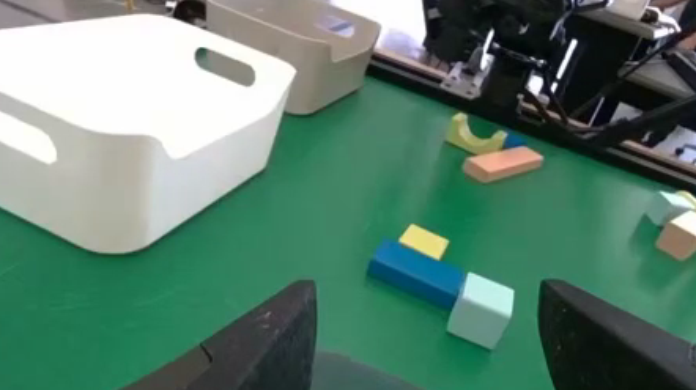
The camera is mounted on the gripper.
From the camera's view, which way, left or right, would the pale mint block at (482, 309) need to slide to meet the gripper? Left.
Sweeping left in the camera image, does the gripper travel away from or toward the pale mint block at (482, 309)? Away from.
